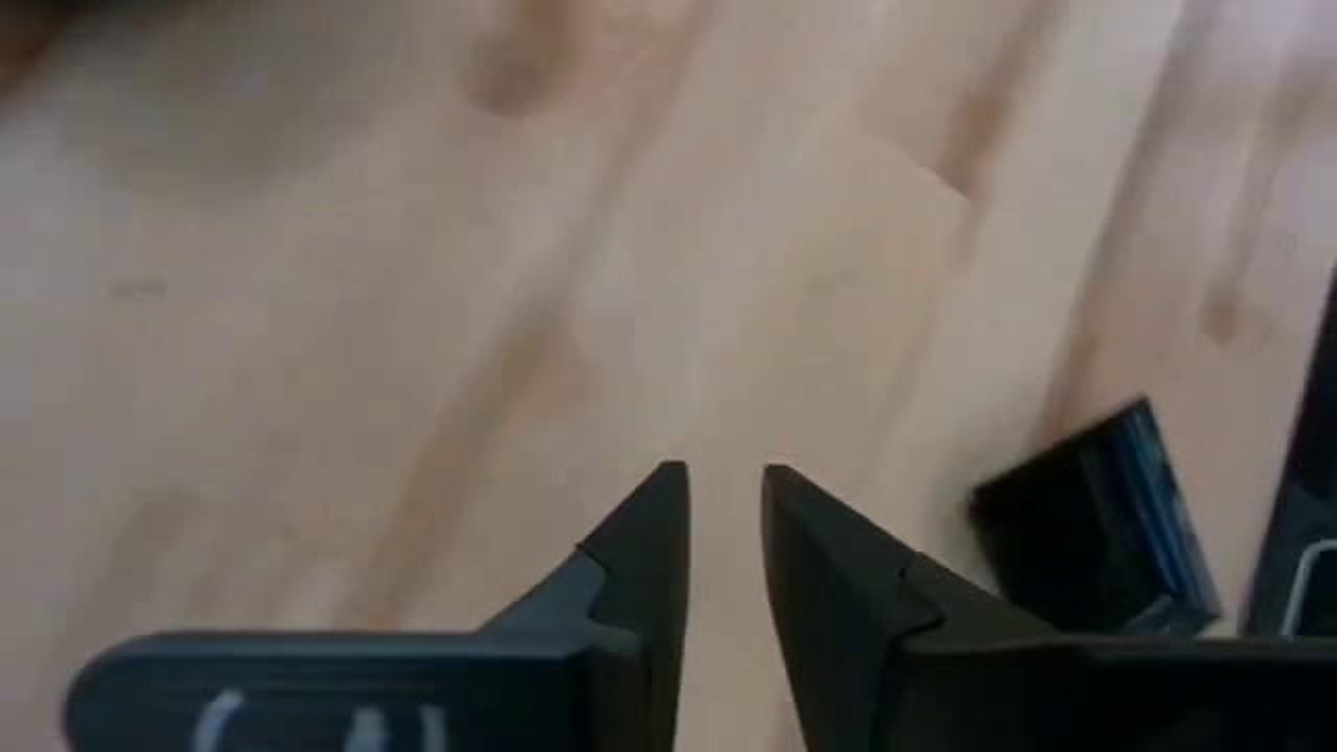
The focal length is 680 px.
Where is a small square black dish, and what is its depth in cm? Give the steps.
Location: (1079, 514)
Opposite edges: (999, 578), (1186, 510)
Size in the image = √((1186 − 999)² + (578 − 510)²) = 199 px
Actual size ≈ 4.9 cm
Depth = focal length × actual size ÷ size in the image = 680 × 4.9 ÷ 199 = 16.7 cm
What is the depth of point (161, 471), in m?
0.117
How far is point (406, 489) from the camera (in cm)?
12.9
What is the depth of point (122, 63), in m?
0.119
